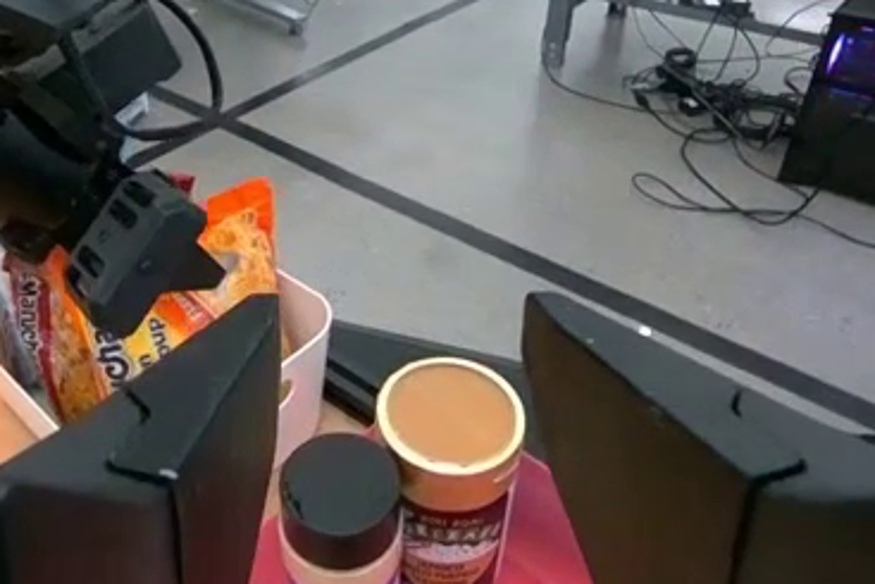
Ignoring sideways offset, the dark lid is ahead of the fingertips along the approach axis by 0.130 meters.
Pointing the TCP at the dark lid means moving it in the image down.
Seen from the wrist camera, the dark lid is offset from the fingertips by 0.006 meters to the left.
